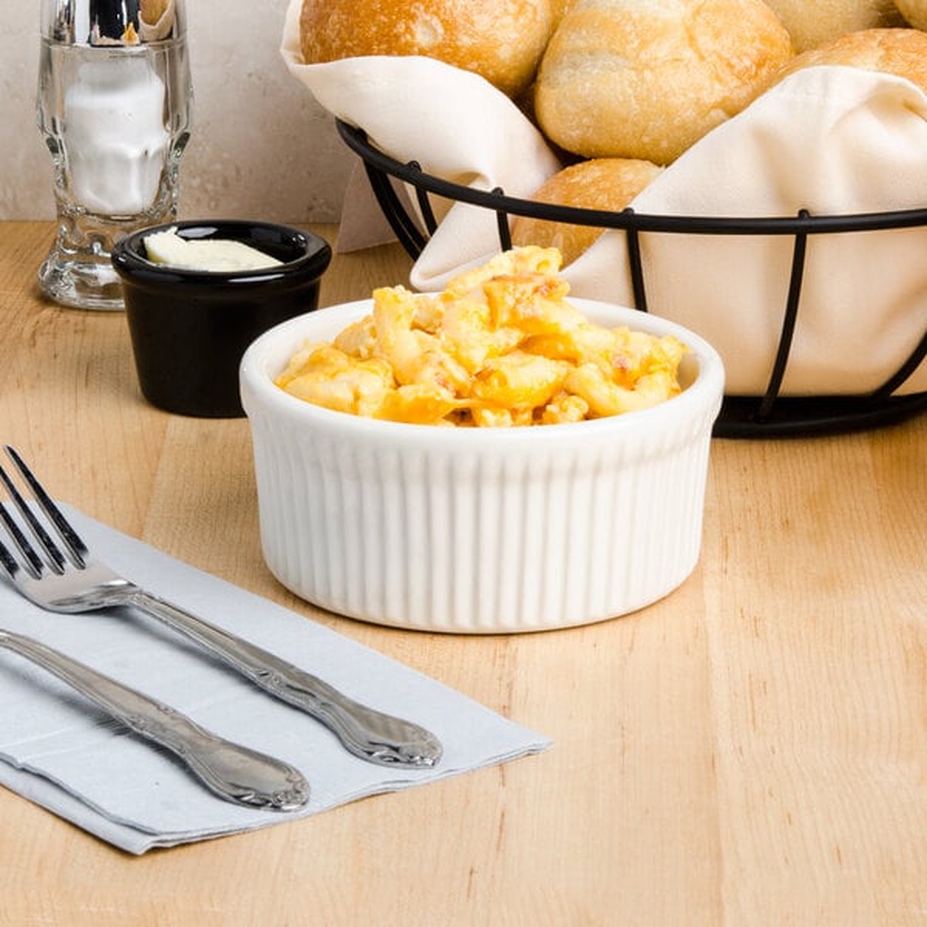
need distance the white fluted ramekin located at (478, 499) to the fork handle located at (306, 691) 6.1 cm.
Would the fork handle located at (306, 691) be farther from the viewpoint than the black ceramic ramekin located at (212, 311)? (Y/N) N.
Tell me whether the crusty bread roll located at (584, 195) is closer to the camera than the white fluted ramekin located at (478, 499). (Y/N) N.
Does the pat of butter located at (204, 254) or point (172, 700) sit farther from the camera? The pat of butter located at (204, 254).
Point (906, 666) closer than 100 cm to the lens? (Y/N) Y.
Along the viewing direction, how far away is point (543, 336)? 58.3 cm.
